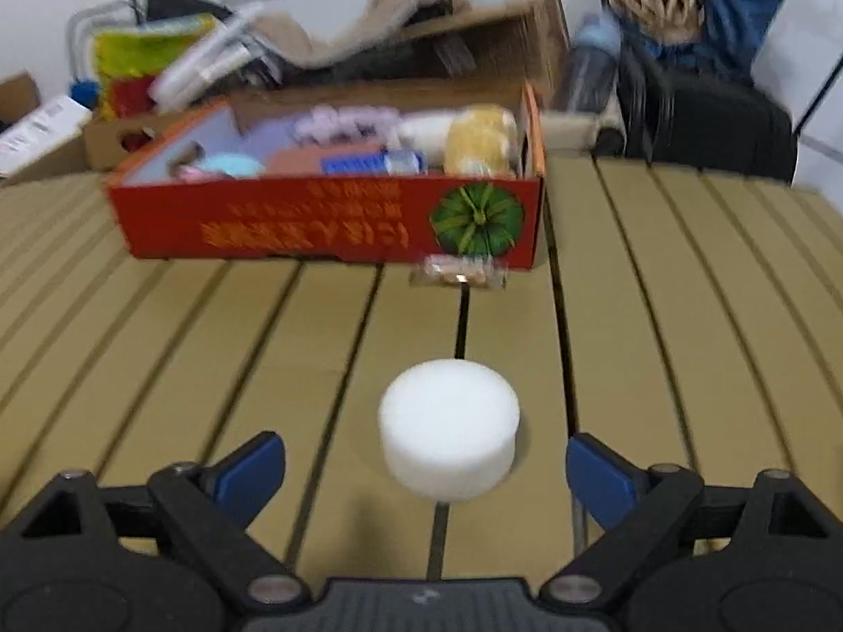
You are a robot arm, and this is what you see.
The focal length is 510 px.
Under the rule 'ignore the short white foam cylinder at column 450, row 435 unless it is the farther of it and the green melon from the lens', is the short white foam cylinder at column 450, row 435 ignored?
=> yes
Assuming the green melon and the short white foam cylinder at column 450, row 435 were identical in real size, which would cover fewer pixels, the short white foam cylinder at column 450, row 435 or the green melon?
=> the green melon
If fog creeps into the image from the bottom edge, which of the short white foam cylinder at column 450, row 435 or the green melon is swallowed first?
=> the short white foam cylinder
